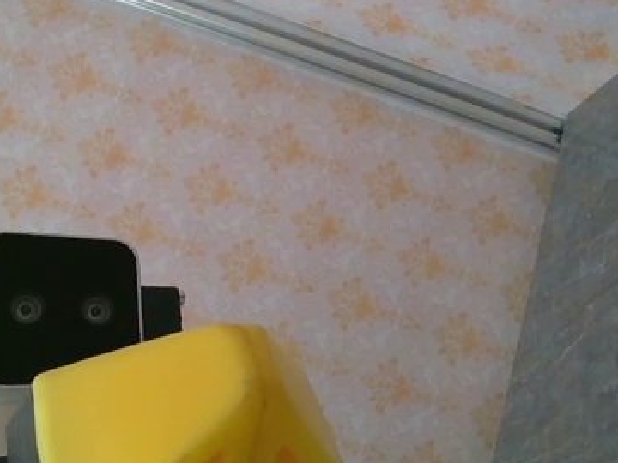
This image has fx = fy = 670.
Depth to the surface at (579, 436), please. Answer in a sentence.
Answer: I'd estimate 19.6 in.
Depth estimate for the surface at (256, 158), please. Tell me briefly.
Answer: About 29.5 in from the camera.
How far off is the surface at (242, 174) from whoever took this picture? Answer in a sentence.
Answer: It's 29.2 in away.
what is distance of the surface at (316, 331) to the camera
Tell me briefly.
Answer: Roughly 28.0 in from the viewpoint.
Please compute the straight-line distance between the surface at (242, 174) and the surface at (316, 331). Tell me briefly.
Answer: Approximately 7.5 in.
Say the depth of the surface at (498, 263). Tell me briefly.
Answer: Looks like 29.9 in.
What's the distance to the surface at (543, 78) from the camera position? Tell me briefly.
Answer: 28.3 in or so.
